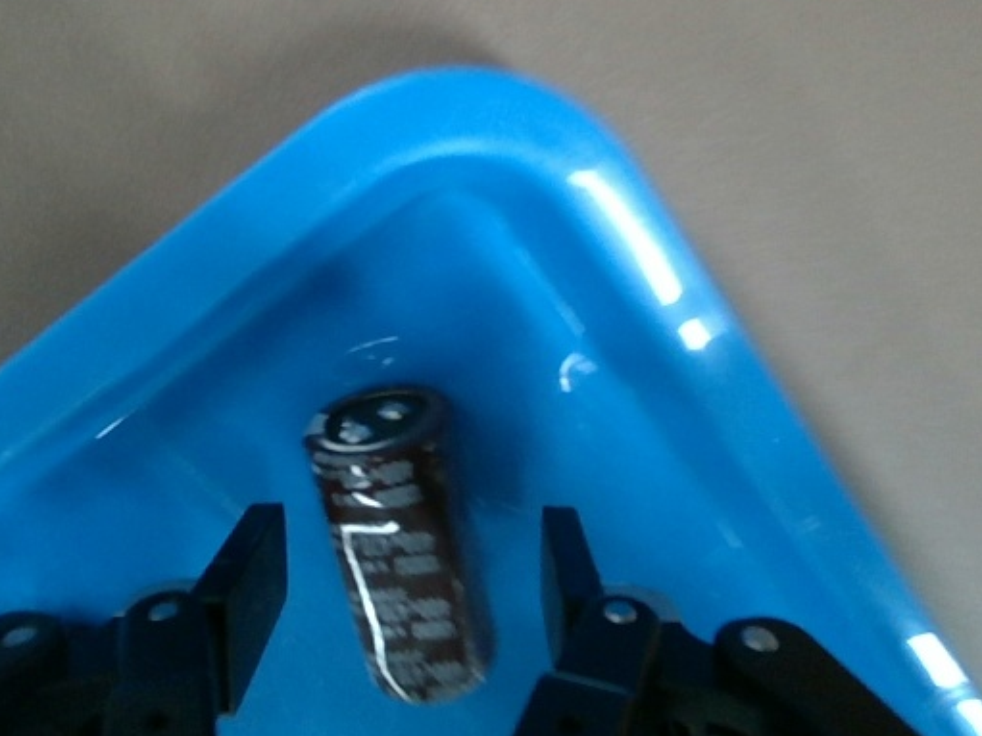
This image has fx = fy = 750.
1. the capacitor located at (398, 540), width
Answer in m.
0.021 m.
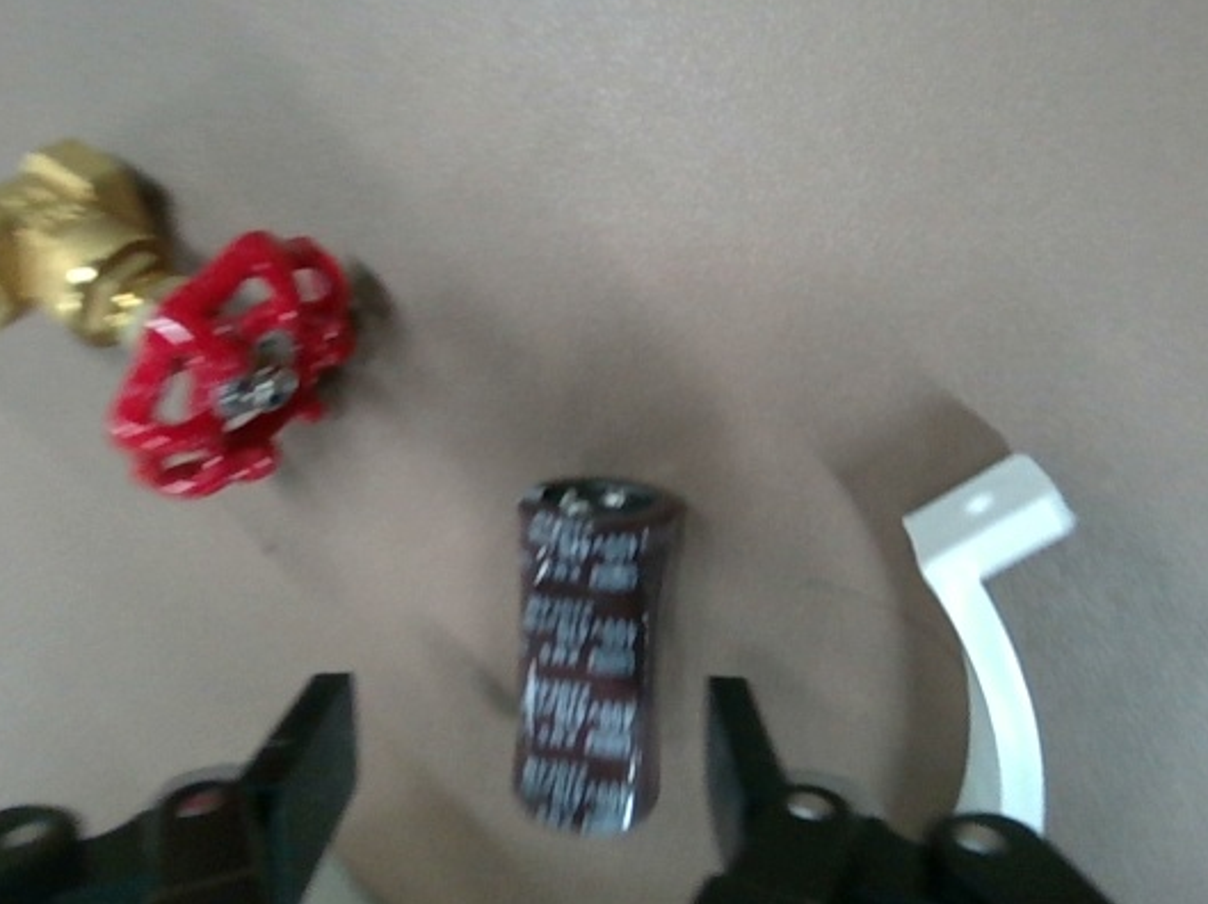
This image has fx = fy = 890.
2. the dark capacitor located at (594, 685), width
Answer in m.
0.024 m.
